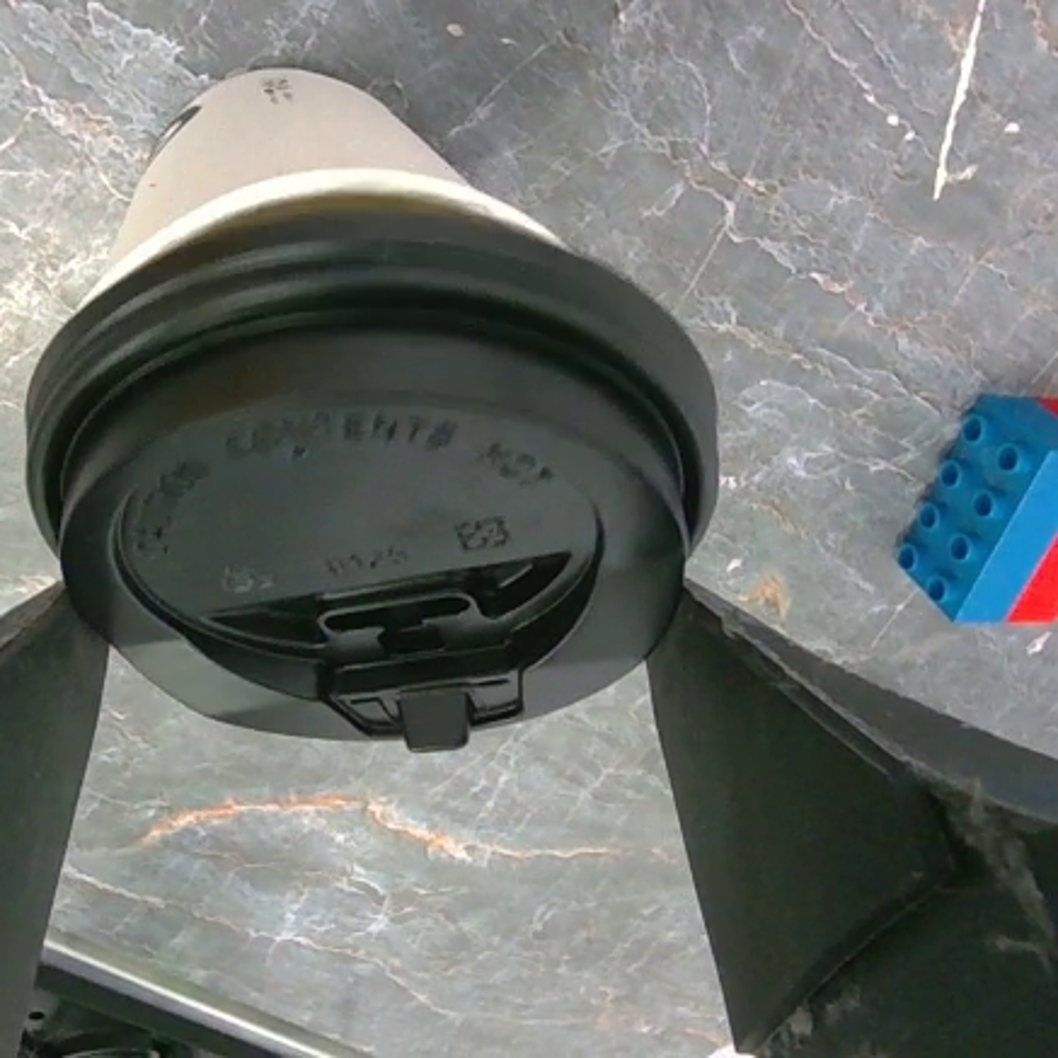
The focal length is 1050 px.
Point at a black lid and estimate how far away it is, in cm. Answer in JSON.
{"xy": [371, 415], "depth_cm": 10.9}
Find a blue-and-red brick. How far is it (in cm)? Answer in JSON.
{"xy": [1042, 466], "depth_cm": 29.1}
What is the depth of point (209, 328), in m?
0.109
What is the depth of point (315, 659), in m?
0.146
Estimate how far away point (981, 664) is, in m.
0.387
